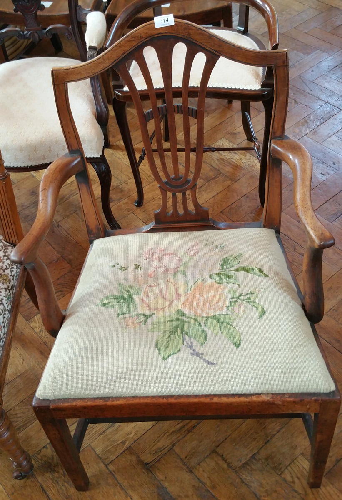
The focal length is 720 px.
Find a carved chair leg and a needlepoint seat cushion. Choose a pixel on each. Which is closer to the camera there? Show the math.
Carved chair leg: at (265, 150), depth ≈ 211.7 cm
Needlepoint seat cushion: at (184, 320), depth ≈ 153.1 cm
Compare the depths: 153.1 < 211.7
Closer to the camera: needlepoint seat cushion
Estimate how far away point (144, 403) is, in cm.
145.9
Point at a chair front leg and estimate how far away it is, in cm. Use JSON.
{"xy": [129, 147], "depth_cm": 218.1}
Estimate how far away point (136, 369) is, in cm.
146.3
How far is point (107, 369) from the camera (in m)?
1.46
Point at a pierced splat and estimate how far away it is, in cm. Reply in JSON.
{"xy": [171, 110], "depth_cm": 163.8}
